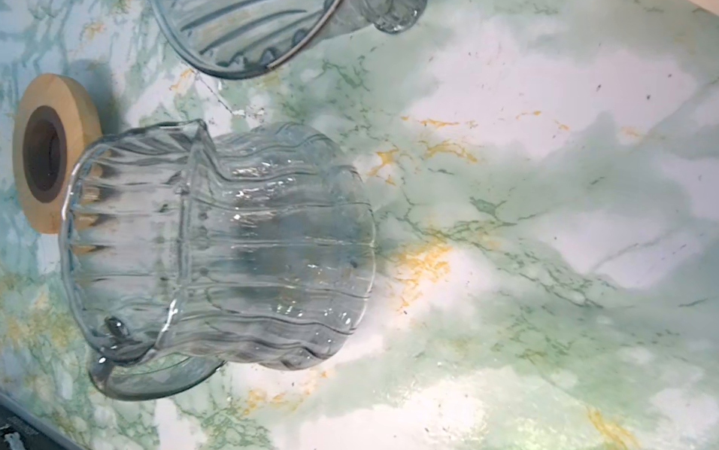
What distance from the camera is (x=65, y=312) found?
0.431 m

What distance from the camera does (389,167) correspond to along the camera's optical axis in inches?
9.28

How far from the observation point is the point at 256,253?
191 millimetres

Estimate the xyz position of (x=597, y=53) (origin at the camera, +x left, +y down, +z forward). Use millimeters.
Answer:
(-88, -58, 178)

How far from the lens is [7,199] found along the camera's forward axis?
1.612ft

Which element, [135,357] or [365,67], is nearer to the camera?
[135,357]

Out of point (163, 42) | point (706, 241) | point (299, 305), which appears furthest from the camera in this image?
point (163, 42)

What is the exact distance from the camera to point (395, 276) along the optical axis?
232 mm

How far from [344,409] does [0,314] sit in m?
0.399

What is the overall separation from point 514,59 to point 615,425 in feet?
0.451

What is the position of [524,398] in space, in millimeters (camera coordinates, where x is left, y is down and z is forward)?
(-68, 66, 191)

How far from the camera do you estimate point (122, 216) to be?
0.213 m

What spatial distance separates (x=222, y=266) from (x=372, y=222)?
0.231 ft

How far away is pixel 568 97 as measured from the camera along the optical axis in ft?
0.602

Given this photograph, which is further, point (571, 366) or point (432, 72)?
point (432, 72)

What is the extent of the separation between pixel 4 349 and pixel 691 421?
1.811 feet

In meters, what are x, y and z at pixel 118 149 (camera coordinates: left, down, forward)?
(0.083, -0.024, 0.198)

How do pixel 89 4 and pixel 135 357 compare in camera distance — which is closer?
pixel 135 357

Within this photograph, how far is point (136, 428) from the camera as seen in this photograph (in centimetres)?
36.8

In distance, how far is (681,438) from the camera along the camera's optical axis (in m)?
0.154

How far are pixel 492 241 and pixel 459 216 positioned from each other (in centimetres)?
1.9

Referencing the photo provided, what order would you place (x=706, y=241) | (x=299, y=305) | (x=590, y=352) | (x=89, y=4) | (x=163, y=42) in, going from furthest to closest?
1. (x=89, y=4)
2. (x=163, y=42)
3. (x=299, y=305)
4. (x=590, y=352)
5. (x=706, y=241)

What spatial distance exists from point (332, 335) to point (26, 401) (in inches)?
14.91
